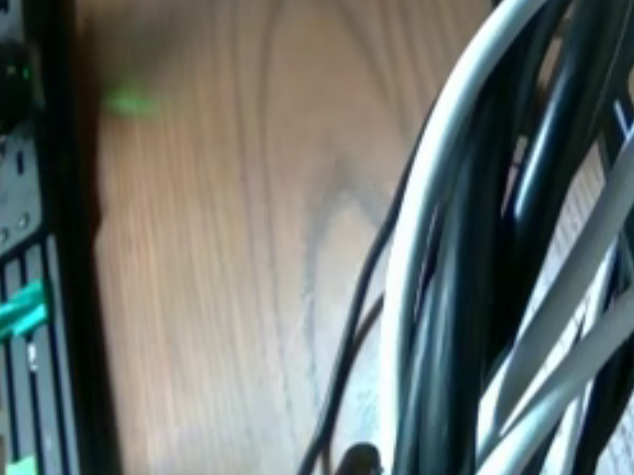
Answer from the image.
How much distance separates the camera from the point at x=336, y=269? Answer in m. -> 0.354 metres.
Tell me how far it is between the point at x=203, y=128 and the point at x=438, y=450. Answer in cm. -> 35.6 centimetres.
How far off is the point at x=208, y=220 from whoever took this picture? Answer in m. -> 0.411 metres.
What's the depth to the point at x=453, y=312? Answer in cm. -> 8.7 centimetres.
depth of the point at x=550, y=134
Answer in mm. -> 90 millimetres.
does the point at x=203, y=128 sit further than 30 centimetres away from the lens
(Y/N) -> Y.
